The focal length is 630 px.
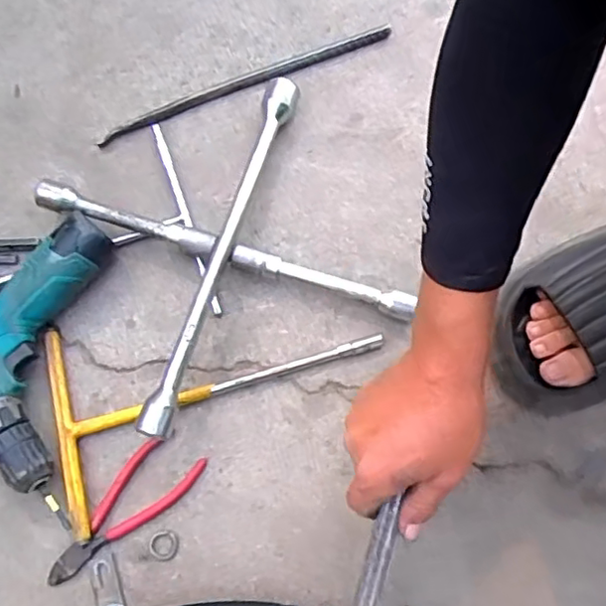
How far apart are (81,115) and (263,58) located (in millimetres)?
183

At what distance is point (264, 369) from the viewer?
0.55 meters

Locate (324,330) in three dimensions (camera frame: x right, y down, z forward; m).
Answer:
(0.019, 0.024, 0.556)

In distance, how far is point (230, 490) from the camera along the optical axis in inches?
20.77

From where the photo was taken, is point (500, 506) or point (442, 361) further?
point (500, 506)

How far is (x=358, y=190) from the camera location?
59.0 centimetres

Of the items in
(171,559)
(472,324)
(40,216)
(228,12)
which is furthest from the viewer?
(228,12)

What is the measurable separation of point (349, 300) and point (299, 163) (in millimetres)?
145

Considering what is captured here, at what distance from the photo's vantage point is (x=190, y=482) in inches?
20.67

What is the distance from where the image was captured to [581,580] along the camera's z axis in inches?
19.64

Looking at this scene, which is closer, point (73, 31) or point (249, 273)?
point (249, 273)

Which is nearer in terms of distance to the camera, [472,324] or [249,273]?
[472,324]

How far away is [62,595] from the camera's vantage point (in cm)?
50.8

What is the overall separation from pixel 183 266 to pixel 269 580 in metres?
0.28

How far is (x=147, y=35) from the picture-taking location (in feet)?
2.06

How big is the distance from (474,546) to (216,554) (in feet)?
0.69

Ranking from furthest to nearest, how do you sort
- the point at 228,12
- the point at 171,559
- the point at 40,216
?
1. the point at 228,12
2. the point at 40,216
3. the point at 171,559

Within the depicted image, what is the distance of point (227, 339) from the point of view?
555 mm

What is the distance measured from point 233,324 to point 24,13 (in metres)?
0.38

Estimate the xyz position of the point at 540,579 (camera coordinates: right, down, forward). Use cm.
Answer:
(18.9, 22.0, 50.2)

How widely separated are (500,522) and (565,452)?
0.265ft

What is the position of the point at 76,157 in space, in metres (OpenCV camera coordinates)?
(-0.213, -0.137, 0.596)

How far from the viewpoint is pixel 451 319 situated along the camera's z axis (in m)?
0.36
